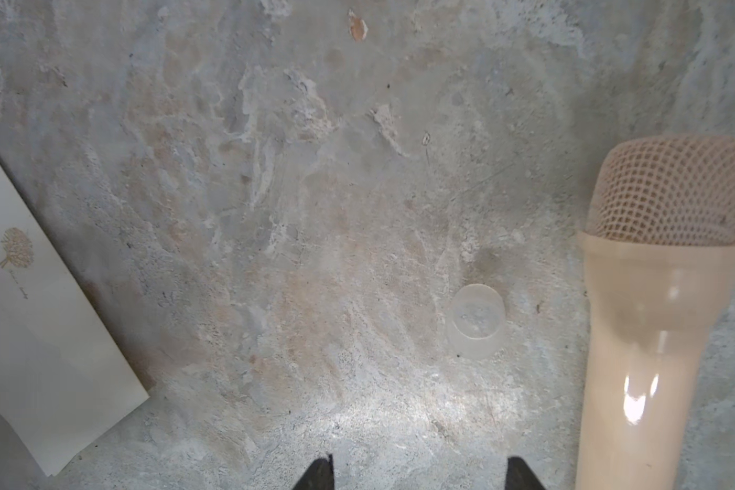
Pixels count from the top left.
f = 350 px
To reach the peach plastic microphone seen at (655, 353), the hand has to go right.
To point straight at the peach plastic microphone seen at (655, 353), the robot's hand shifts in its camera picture up.
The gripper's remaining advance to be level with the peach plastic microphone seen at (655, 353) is 3 centimetres.
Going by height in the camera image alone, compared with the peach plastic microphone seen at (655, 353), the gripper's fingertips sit lower.
